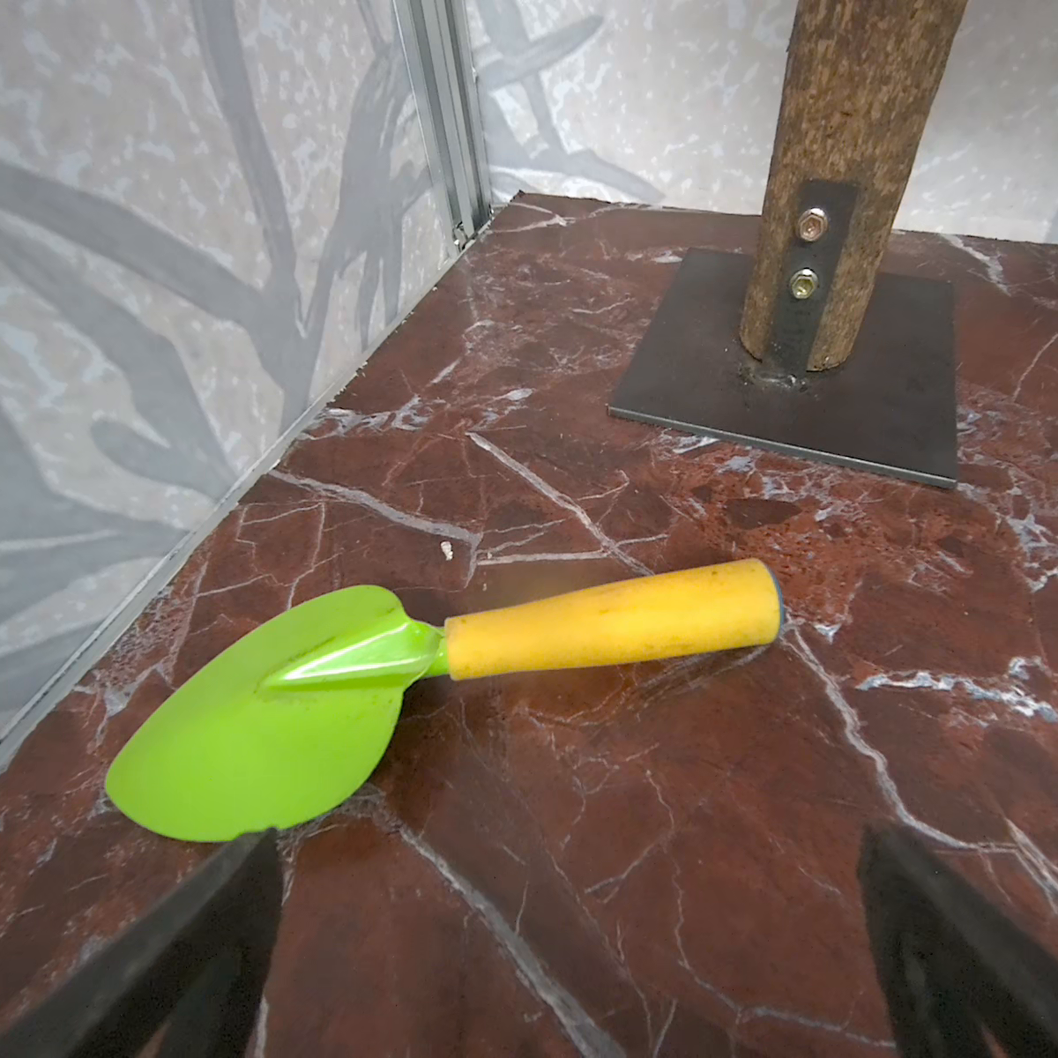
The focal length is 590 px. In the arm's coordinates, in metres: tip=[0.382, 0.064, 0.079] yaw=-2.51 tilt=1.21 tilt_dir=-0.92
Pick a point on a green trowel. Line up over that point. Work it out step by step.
Green trowel: at (264, 740)
Going straight down, the gripper lands at: (584, 947)
Error right in the image ≈ -0.090 m
Error up in the image ≈ 0.043 m
Image right, in the arm's axes = (cos(yaw), sin(yaw)) = (cos(-2.51), sin(-2.51)) = (-0.807, -0.590)
Image up, in the arm's axes = (-sin(yaw), cos(yaw)) = (0.590, -0.807)
Move = error right × image right + error up × image up = -0.090 × (-0.807, -0.590) + 0.043 × (0.590, -0.807) = (0.098, 0.018) m
New position = tip + move = (0.382, 0.064) + (0.098, 0.018) = (0.480, 0.082) m
Length of the move = √(0.098² + 0.018²) = 0.100 m
Lined up already (within 0.02 m)? 0.100 ≥ 0.02, so no
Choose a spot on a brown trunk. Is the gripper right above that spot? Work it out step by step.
Brown trunk: at (868, 49)
Going straight down, the gripper lands at: (584, 947)
Error right in the image ≈ 0.097 m
Error up in the image ≈ 0.202 m
Image right, in the arm's axes = (cos(yaw), sin(yaw)) = (cos(-2.51), sin(-2.51)) = (-0.807, -0.590)
Image up, in the arm's axes = (-sin(yaw), cos(yaw)) = (0.590, -0.807)
Move = error right × image right + error up × image up = 0.097 × (-0.807, -0.590) + 0.202 × (0.590, -0.807) = (0.041, -0.220) m
New position = tip + move = (0.382, 0.064) + (0.041, -0.220) = (0.423, -0.156) m
Length of the move = √(0.041² + (-0.220)²) = 0.224 m
Lined up (within 0.02 m)? 0.224 ≥ 0.02, so no
